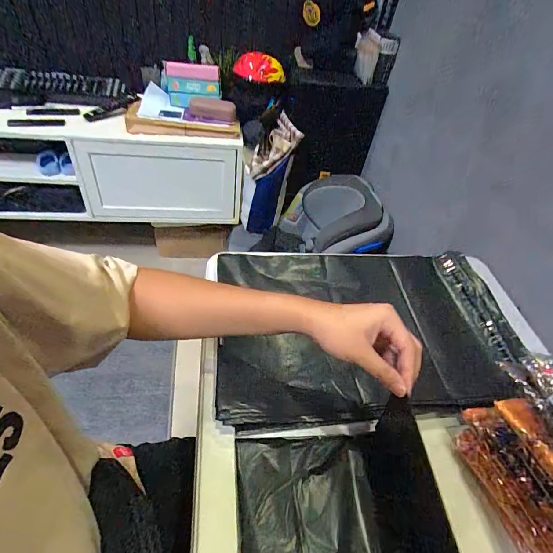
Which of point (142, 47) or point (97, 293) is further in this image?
point (142, 47)

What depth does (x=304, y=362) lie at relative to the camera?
0.507m

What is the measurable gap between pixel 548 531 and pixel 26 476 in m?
0.499

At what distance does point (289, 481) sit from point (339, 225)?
40.42 inches

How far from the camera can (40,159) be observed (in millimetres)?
1229

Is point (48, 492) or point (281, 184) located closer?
point (48, 492)

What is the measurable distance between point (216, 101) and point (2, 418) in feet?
4.069

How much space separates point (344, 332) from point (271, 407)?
0.503ft

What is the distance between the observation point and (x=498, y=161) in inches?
33.74

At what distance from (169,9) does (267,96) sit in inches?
17.45

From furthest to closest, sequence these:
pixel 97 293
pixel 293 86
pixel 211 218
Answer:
1. pixel 211 218
2. pixel 293 86
3. pixel 97 293

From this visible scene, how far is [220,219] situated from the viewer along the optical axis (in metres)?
1.432

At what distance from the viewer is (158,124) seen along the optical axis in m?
1.199

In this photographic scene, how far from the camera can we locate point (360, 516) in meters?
0.384

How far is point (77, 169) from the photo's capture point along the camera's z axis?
1.230m

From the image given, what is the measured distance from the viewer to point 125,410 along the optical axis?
1141mm

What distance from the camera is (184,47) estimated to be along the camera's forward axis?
1.298m

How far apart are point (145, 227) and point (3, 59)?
2.539ft

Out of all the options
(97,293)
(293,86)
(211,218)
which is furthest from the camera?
(211,218)

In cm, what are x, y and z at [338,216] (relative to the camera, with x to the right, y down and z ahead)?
(23.2, -22.6, 129.7)

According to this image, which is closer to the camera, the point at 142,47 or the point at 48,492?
the point at 48,492

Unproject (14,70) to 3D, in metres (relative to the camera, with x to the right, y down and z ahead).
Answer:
(-0.967, -0.759, 1.272)

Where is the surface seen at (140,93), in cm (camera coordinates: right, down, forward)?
(-51.0, -68.7, 129.7)
